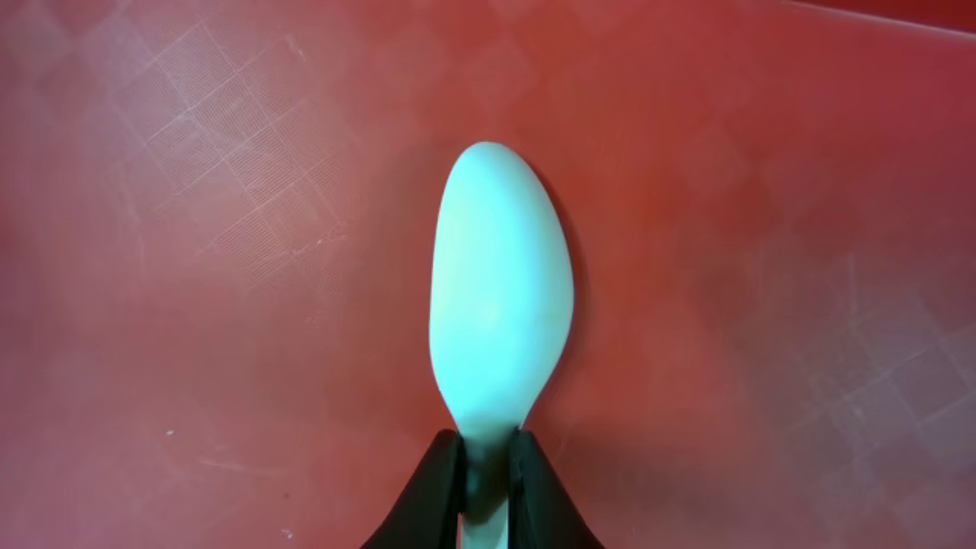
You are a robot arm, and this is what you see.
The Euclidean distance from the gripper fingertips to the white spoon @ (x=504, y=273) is 3.5 cm.
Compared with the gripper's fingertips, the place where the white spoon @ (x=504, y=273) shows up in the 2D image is higher.
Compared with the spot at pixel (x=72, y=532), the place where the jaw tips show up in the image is higher.
